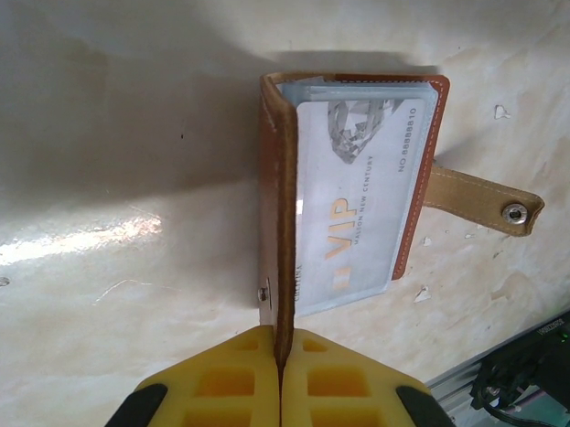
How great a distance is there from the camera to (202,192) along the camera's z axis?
0.421 feet

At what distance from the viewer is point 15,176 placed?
99 millimetres

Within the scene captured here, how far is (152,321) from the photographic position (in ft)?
0.463

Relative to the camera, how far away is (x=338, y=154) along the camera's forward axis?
0.128 m

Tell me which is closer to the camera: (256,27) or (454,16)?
(256,27)

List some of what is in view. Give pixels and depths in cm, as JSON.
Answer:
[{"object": "pale credit card", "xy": [353, 195], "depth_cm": 13.9}]

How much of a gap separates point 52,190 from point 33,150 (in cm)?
1.3

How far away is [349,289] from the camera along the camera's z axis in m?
0.164

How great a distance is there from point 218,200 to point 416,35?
103 millimetres

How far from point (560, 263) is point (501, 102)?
215 mm

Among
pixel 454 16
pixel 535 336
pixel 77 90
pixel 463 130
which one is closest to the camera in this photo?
pixel 77 90

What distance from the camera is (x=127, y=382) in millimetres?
148

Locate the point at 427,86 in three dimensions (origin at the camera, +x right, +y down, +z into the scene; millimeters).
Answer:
(54, -48, 137)

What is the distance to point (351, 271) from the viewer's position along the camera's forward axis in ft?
0.518

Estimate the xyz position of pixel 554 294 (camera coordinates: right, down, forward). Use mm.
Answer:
(262, 79, 350)

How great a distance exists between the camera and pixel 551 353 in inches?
14.26

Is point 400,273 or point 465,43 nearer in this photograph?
point 465,43

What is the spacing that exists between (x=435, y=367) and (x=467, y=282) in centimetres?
8.5
